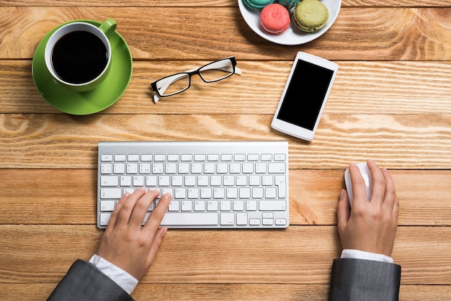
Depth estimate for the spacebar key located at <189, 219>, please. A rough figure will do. approx. 1012 mm
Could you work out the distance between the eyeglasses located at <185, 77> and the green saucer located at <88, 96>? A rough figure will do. approx. 150 mm
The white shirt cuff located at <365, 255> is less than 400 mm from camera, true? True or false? false
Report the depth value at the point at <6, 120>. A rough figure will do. approx. 1035 mm
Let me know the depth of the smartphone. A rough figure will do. approx. 1024 mm
